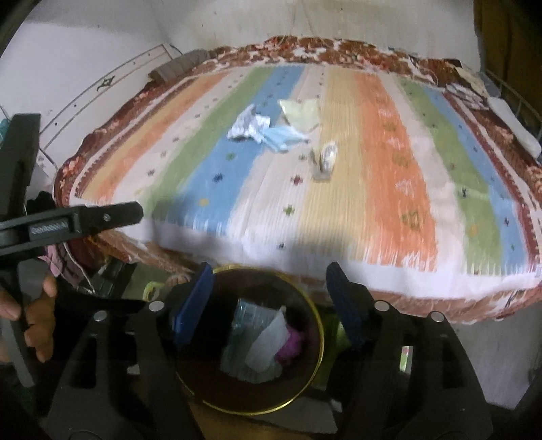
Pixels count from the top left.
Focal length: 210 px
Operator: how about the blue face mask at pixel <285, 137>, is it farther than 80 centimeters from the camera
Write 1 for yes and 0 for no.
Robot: 0
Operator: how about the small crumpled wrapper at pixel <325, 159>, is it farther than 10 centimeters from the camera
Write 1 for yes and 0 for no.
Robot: 1
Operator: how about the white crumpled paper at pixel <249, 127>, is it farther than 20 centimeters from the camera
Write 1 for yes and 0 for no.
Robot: 1
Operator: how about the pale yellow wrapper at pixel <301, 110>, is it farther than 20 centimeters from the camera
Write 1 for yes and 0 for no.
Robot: 1
